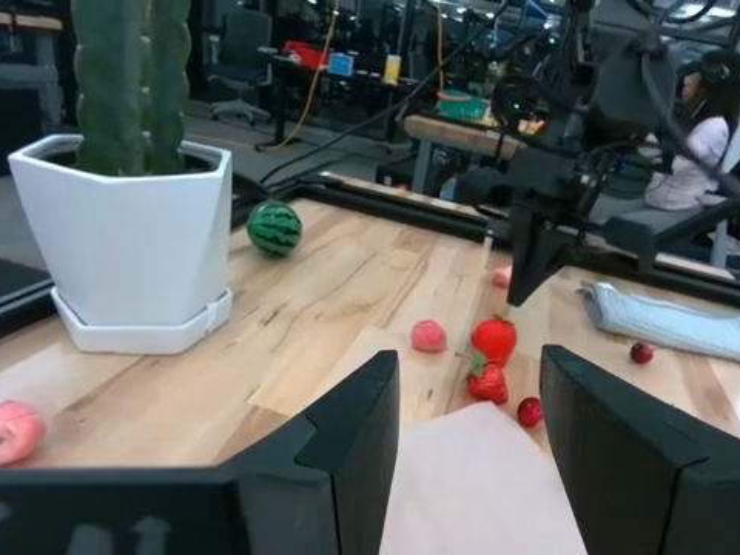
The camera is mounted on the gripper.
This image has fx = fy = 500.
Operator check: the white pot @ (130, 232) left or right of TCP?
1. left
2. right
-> 1
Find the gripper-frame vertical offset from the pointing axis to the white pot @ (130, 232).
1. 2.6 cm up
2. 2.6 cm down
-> 2
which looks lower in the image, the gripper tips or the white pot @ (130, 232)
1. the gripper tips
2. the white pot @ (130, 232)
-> 1
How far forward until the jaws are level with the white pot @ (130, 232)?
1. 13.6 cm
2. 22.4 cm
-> 2
